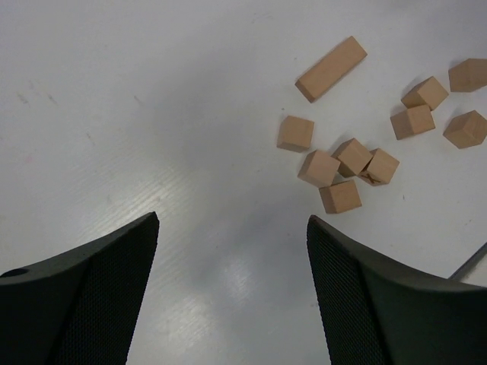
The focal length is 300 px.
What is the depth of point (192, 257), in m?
0.31
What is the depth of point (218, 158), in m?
0.33
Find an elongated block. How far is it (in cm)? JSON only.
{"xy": [348, 53], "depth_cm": 34.1}
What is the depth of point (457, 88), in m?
0.37
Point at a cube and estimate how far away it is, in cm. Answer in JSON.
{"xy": [466, 132], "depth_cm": 33.9}
